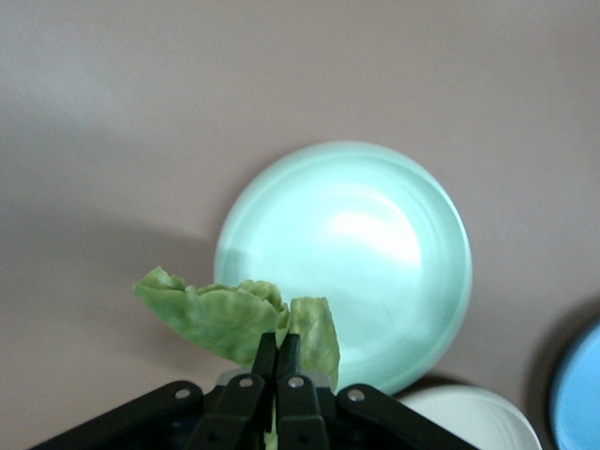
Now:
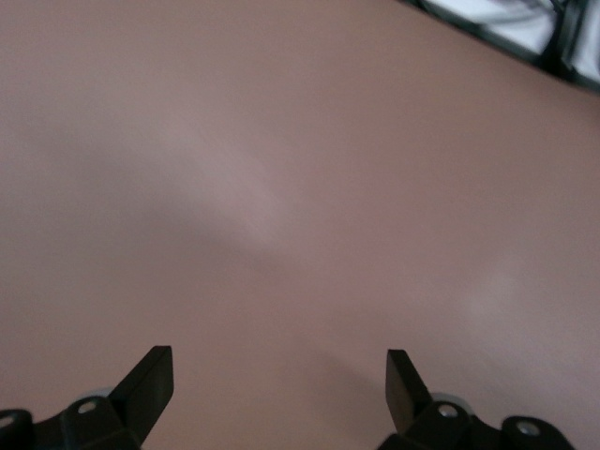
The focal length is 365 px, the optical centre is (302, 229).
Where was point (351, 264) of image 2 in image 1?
out of view
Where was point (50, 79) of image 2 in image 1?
out of view
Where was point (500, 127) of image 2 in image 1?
out of view
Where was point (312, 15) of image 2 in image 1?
out of view
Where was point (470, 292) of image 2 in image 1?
out of view
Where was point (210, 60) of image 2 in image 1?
out of view
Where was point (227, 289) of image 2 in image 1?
out of view
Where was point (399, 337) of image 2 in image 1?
[82, 20]
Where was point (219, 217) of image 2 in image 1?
out of view
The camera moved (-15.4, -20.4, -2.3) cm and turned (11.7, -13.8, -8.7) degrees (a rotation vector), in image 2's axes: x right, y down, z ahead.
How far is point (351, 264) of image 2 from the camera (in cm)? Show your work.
In image 1: out of view, so can't triangulate
Depth by eye ≈ 33.7 cm
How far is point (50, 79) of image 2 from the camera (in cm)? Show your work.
In image 1: out of view, so can't triangulate
Depth by eye ≈ 38.8 cm
